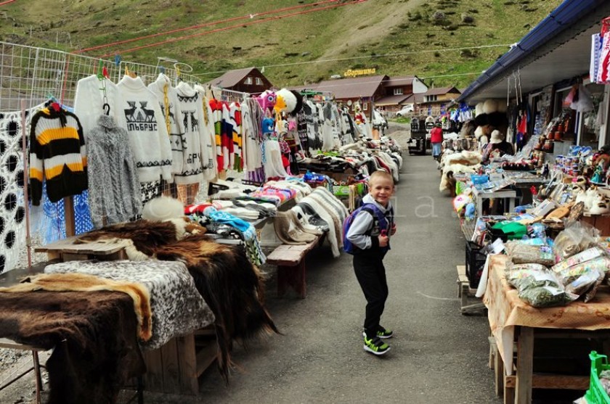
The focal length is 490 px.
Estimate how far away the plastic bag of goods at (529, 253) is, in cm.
359.6
